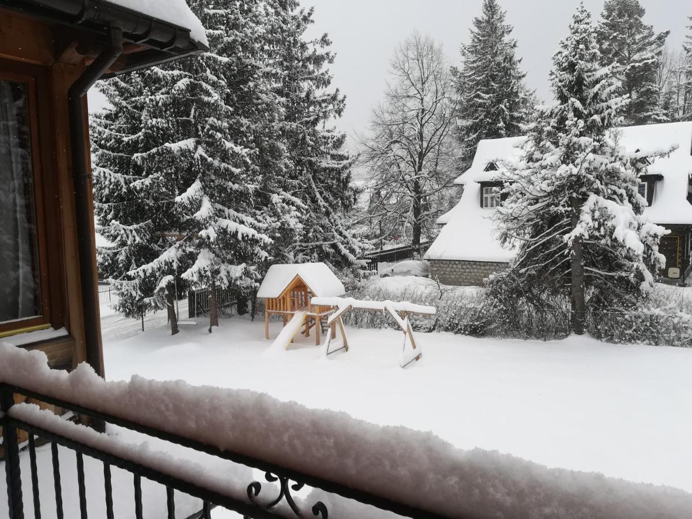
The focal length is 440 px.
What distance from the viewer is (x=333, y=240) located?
595 inches

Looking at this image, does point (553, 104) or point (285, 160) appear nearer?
point (553, 104)

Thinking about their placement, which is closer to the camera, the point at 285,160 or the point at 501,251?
the point at 285,160

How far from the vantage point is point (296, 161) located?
15.0 m

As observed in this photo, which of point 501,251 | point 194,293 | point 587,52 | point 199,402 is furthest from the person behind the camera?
point 501,251

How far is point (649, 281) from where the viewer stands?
398 inches

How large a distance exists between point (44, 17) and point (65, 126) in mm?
803

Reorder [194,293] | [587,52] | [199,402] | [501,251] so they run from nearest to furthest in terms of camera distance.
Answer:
[199,402] → [587,52] → [194,293] → [501,251]

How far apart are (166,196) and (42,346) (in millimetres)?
8502

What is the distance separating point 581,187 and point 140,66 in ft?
31.2

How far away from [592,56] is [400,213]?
12.6m

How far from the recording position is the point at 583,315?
10867 mm

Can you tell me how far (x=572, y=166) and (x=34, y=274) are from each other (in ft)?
32.5

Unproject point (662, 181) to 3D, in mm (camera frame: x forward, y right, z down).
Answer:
(16922, 12090, -2965)

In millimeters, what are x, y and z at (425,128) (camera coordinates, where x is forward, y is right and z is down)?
(23188, 4183, -6871)

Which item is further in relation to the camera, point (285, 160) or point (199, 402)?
point (285, 160)

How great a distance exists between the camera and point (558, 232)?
34.7 feet

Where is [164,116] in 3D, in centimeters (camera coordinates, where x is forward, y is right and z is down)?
(1073, -440, -346)

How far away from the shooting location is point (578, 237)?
403 inches

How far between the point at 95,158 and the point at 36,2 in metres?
9.52

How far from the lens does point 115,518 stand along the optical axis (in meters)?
2.34

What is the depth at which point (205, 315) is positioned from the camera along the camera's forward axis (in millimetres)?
14289

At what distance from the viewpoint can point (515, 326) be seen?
1138 cm
